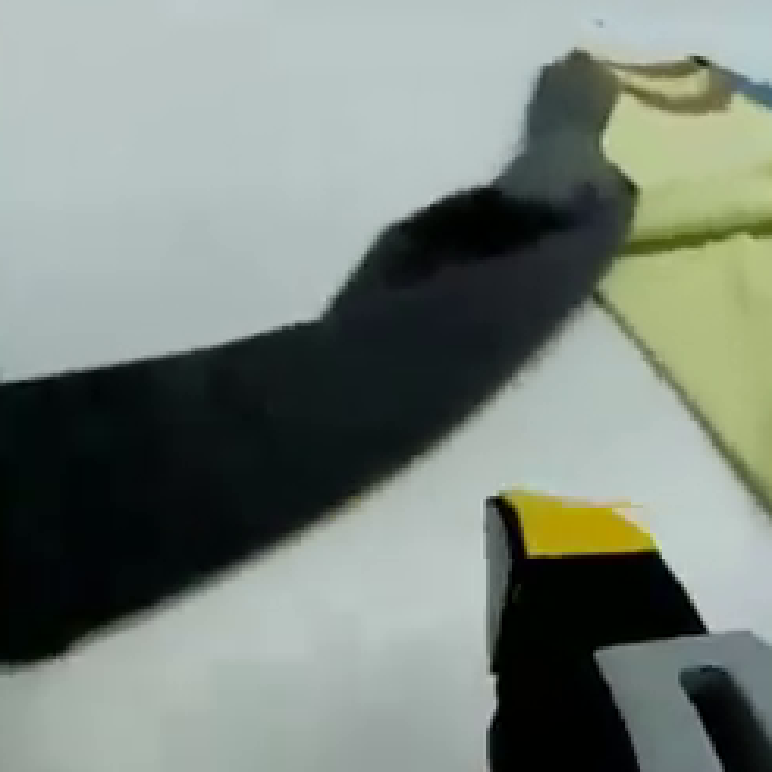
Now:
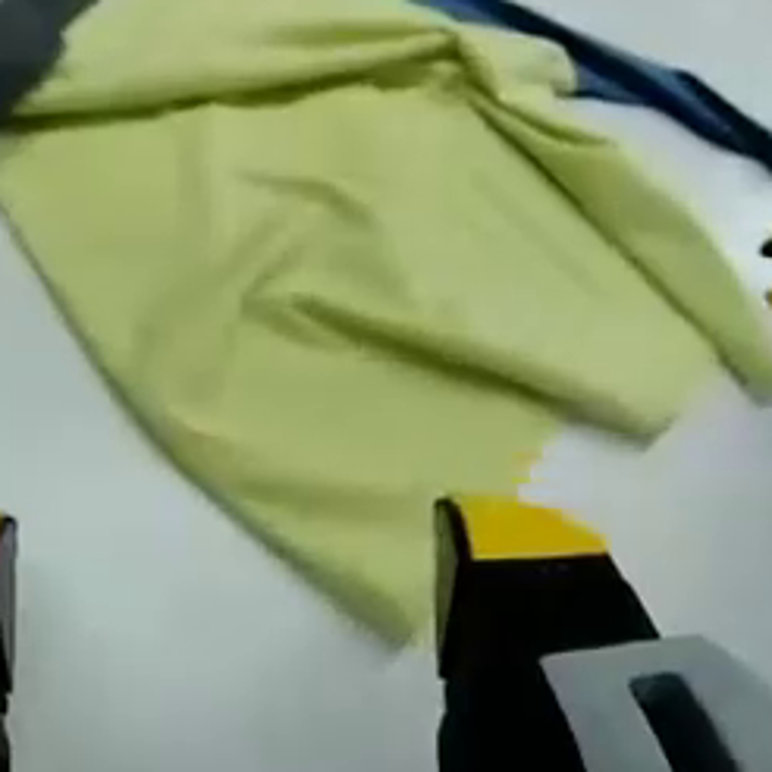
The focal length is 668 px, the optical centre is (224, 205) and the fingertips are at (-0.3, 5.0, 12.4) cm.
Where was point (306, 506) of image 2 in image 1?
out of view
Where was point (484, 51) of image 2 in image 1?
out of view
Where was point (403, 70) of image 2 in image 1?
out of view
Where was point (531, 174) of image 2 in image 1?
out of view
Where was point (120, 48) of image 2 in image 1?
[665, 180]
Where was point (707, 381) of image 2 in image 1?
out of view
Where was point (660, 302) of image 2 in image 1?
out of view
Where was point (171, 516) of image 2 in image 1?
out of view
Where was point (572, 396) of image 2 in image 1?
out of view
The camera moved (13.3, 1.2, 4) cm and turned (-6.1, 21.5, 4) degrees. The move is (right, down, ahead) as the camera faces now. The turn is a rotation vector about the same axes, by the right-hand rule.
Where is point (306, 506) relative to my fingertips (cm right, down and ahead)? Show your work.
Match in image 1: out of view, so can't triangulate
Estimated depth ≈ 15.2 cm
Right of the camera ≈ 2.0 cm
Down from the camera ≈ 7.4 cm
From the fingertips = (right, down, depth) − fingertips = (2.0, 7.4, 15.2) − (-0.3, 5.0, 12.4) = (2.3, 2.4, 2.8) cm
Is that point where the fingertips would close? no
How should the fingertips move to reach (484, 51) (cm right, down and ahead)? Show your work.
Match in image 1: out of view, so can't triangulate
Estimated depth ≈ 30.6 cm
Right of the camera ≈ 12.8 cm
Down from the camera ≈ -7.6 cm
From the fingertips = (right, down, depth) − fingertips = (12.8, -7.6, 30.6) − (-0.3, 5.0, 12.4) = (13.1, -12.6, 18.2) cm
Is that point where the fingertips would close? no
